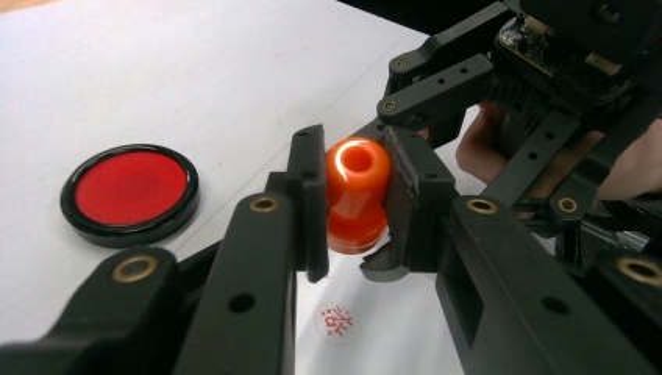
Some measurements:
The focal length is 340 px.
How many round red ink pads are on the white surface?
Just one
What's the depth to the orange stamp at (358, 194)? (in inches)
3.7 in
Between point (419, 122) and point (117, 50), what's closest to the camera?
point (419, 122)
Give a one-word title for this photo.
Stamping
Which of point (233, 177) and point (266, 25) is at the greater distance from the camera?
point (266, 25)
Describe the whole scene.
A dark robotic gripper holds a shiny orange object over a white surface. A round red pad with a black rim sits to the left, and a small red mark is printed on the surface below the gripper. On the right, a hand is partly visible behind another dark mechanical device.
